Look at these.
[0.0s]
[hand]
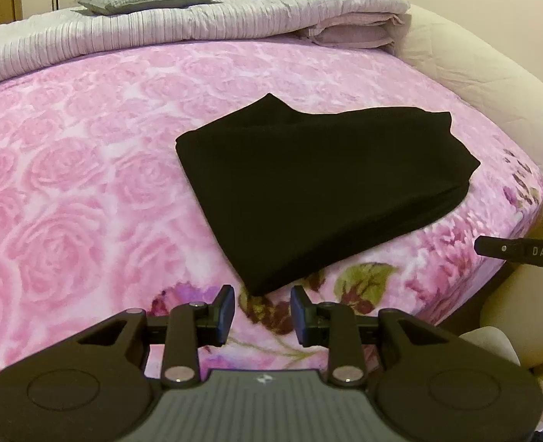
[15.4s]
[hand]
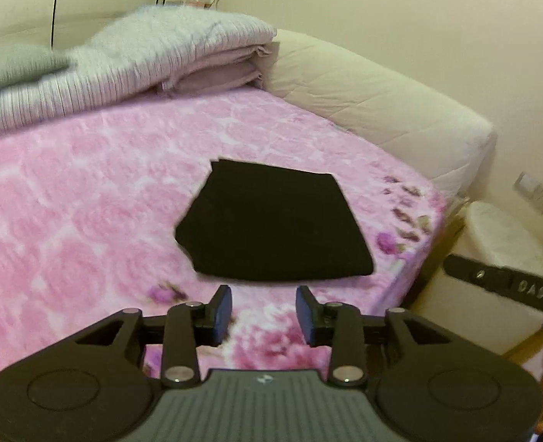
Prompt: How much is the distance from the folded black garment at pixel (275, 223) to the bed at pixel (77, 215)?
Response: About 12.9 inches

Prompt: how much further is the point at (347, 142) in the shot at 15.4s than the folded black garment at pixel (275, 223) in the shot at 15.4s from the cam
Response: About 16.8 inches

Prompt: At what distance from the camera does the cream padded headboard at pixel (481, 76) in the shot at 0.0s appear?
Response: About 28.6 inches

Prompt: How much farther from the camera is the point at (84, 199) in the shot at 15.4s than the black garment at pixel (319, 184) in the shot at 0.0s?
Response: 4.5 inches

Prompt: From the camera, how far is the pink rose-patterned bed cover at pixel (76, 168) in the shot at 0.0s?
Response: About 11.9 inches

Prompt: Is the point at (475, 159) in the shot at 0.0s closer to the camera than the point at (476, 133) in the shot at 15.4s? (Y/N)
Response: Y

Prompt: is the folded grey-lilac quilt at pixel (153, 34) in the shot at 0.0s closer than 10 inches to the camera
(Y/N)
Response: N

